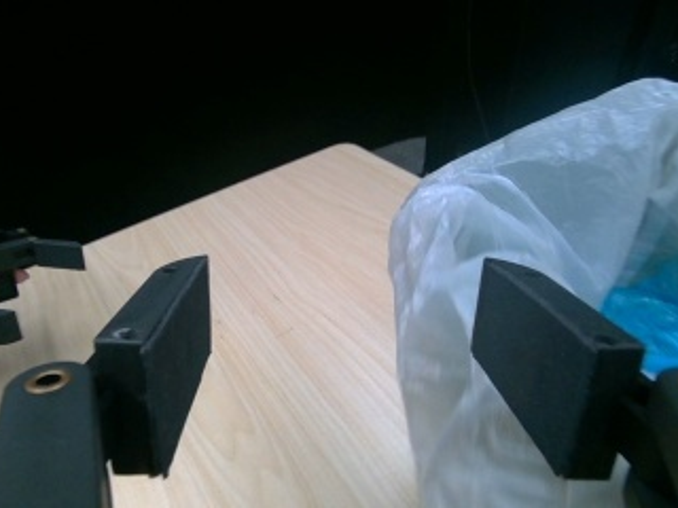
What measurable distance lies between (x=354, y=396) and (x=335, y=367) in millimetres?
32

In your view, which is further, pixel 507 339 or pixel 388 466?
pixel 388 466

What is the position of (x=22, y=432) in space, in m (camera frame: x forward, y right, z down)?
(0.050, -0.036, 0.021)

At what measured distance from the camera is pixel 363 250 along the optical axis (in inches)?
19.04

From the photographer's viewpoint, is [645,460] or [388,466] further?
[388,466]

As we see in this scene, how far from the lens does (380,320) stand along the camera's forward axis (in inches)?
16.10

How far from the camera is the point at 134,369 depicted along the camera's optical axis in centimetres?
6.3

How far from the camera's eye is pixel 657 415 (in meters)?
0.066

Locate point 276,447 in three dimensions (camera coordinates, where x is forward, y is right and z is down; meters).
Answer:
(0.323, -0.045, 0.137)

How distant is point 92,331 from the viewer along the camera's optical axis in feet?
1.375

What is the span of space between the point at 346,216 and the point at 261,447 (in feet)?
0.929

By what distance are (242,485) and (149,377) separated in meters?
0.278

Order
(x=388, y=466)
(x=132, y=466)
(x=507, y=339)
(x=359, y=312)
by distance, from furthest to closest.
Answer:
(x=359, y=312) → (x=388, y=466) → (x=507, y=339) → (x=132, y=466)

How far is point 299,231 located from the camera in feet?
1.699

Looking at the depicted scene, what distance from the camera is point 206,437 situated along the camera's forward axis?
1.084 feet

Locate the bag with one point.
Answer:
(581, 200)

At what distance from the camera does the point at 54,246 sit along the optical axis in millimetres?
365

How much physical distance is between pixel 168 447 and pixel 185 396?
1.1 cm
